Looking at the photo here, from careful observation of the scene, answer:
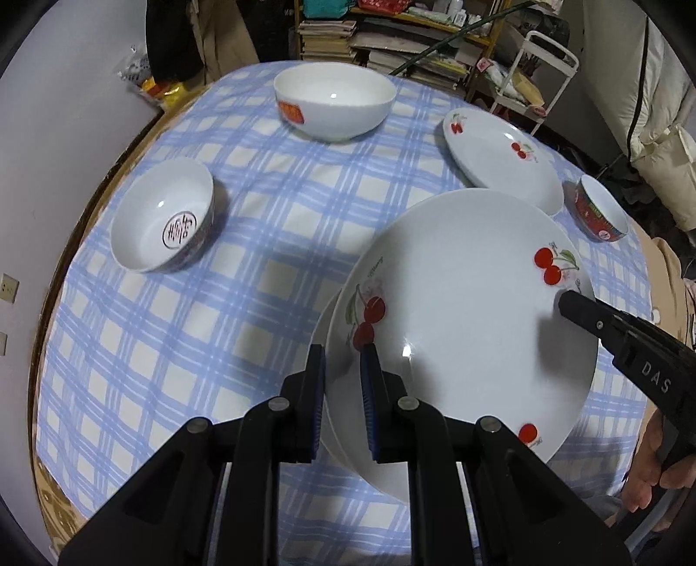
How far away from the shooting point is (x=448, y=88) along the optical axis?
77.6 cm

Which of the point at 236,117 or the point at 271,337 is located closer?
the point at 271,337

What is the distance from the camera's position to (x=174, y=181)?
0.208 metres

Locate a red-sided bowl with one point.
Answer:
(603,216)

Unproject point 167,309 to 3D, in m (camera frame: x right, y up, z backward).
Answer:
(-0.159, -0.024, -0.203)

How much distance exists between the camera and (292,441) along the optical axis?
0.217ft

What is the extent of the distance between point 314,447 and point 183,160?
24.9cm

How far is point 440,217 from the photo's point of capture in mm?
131

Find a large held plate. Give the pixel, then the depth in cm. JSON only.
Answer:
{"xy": [470, 314], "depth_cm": 14.7}

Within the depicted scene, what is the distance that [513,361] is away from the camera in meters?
0.145

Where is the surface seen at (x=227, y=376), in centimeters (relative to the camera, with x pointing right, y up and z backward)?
(-9.3, -7.4, -19.1)

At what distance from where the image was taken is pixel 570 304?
0.427 ft

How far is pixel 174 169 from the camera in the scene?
19.9 centimetres

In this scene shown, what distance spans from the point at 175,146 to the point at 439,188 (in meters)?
0.337

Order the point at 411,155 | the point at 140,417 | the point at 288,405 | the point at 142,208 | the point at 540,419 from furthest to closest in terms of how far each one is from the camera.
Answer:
the point at 411,155 > the point at 142,208 > the point at 140,417 > the point at 540,419 > the point at 288,405

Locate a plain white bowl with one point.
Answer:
(335, 105)

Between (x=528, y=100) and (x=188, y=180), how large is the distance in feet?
3.071

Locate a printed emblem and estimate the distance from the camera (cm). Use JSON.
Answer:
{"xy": [180, 230], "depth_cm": 22.2}

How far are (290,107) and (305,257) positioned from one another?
15.1 cm

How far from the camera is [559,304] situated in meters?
0.139

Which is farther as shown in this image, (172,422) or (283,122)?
(283,122)
